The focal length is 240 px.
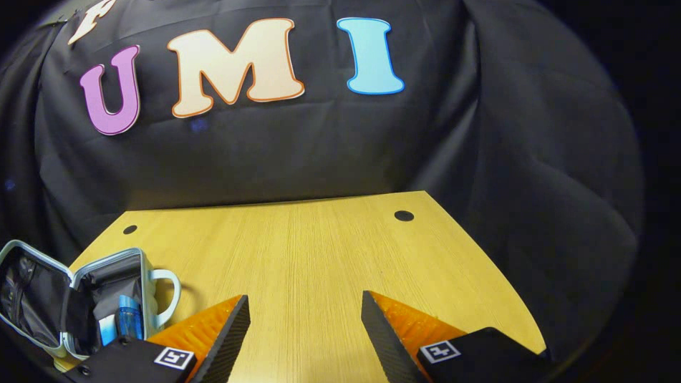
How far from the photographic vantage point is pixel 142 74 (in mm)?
391

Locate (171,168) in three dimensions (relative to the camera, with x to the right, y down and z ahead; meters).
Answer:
(-0.508, -0.088, 0.557)

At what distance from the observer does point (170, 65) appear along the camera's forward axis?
0.416 metres

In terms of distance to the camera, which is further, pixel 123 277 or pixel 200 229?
pixel 200 229

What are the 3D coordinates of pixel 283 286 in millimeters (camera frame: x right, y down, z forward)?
(-105, 211, 401)

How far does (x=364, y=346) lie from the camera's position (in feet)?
0.933

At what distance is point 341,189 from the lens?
2.382 feet

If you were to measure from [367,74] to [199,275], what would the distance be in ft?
2.396

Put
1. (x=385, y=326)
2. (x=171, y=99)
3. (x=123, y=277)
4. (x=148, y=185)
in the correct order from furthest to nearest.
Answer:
(x=148, y=185) → (x=171, y=99) → (x=123, y=277) → (x=385, y=326)

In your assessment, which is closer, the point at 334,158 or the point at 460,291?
the point at 460,291

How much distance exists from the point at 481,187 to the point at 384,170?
17.44 inches

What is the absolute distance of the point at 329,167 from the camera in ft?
2.233

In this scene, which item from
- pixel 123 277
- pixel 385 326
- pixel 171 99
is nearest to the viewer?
pixel 385 326

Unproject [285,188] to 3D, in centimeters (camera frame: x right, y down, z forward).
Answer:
(-16.7, -1.1, 68.2)

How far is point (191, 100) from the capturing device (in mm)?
487

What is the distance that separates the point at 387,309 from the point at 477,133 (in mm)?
867

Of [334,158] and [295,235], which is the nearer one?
[295,235]

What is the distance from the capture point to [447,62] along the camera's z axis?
59.8 cm

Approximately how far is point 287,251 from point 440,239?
0.388 meters

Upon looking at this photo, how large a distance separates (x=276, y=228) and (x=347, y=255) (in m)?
0.213

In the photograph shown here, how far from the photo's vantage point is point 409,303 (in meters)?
0.367

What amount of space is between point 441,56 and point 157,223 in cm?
112.7

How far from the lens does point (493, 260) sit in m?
0.765
